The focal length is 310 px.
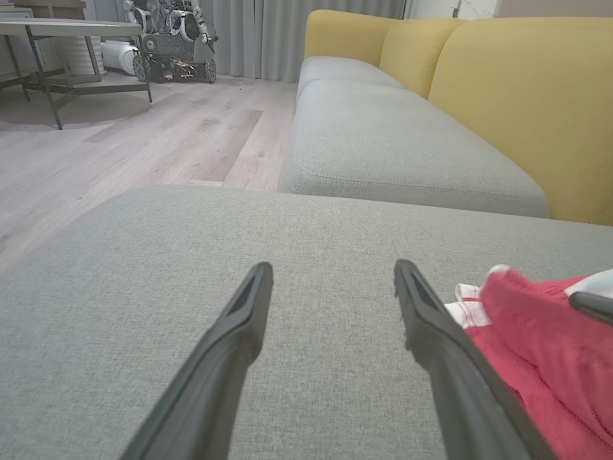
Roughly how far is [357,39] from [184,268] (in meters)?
2.761

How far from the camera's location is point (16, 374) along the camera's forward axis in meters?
0.197

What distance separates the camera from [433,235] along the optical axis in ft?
1.139

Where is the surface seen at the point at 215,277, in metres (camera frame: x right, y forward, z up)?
(-0.077, 0.271, -0.041)

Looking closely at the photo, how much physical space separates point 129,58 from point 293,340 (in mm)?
3381

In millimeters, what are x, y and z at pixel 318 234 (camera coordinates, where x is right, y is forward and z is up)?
(13, 334, -5)

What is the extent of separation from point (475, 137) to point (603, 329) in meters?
0.824

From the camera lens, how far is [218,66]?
3.430 metres

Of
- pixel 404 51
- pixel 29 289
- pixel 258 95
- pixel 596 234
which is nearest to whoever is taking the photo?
pixel 29 289

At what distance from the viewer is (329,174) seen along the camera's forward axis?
588 mm

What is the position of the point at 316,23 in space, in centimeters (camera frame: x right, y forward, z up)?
(8.2, 253.4, 165.0)

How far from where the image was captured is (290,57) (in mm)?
3400

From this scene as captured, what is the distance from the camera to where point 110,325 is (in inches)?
8.96

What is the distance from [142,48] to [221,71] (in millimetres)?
925

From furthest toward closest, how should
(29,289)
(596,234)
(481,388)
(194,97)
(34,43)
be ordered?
(194,97) → (34,43) → (596,234) → (29,289) → (481,388)

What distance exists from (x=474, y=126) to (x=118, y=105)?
2115 mm

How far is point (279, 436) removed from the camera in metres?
0.167

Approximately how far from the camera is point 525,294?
0.592ft

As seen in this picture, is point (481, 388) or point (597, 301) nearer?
point (481, 388)

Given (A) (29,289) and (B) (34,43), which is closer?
(A) (29,289)

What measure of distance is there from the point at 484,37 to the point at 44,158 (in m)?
1.759

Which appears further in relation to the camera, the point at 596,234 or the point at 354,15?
the point at 354,15

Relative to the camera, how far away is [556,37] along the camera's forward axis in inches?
27.91
